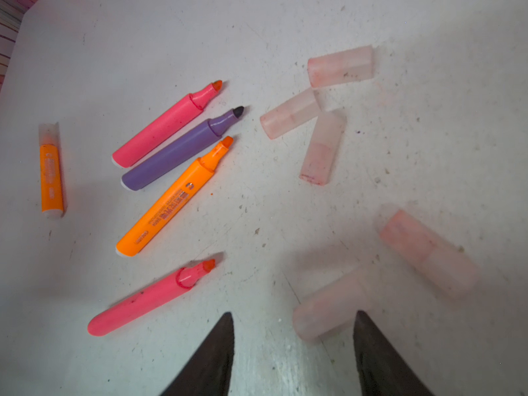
**Question:** Rejecting the object shown lower in the frame, which of the purple pen at pixel (209, 131) or the frosted pen cap at pixel (345, 66) would be chosen?
**Answer:** the frosted pen cap

**Question:** If the orange pen at pixel (200, 171) is pushed straight away from the frosted pen cap at pixel (345, 66), which way does the orange pen at pixel (200, 171) slide in the image, left or right?
**Answer:** left

**Question:** Sweeping a vertical line from the image's left edge toward its right, would it reach the frosted pen cap at pixel (345, 66) before the purple pen at pixel (209, 131)?
**Answer:** no

